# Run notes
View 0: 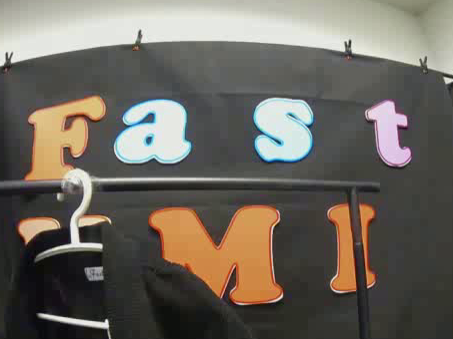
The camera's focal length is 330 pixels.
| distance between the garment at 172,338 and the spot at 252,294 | 688 mm |
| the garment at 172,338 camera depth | 253 mm |
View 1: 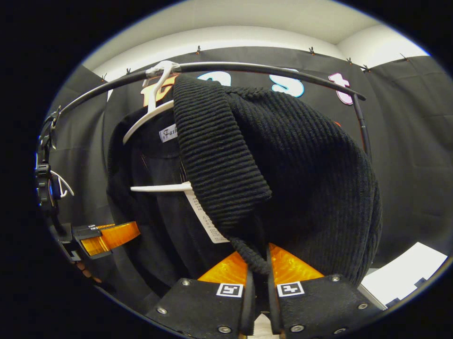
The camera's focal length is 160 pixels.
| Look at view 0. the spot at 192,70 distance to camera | 1115 mm |
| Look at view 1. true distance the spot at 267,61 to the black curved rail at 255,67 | 819 mm |
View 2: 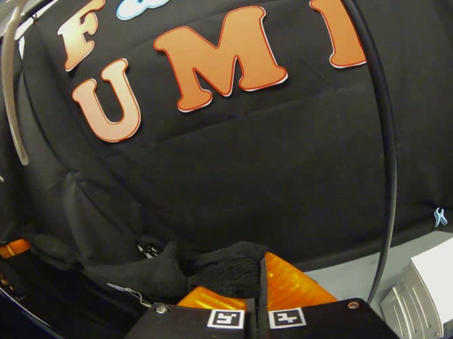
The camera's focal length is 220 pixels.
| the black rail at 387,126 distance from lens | 213 mm |
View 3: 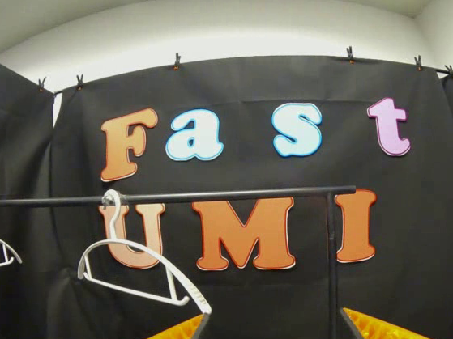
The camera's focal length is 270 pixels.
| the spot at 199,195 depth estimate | 464 mm |
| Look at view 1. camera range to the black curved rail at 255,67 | 177 mm |
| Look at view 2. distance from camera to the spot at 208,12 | 530 mm |
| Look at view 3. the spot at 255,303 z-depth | 914 mm |
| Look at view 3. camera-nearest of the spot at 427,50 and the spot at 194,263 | the spot at 194,263 |
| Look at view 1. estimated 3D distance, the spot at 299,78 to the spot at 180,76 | 210 mm |
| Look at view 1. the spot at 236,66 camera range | 172 mm |
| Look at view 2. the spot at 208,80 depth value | 655 mm |
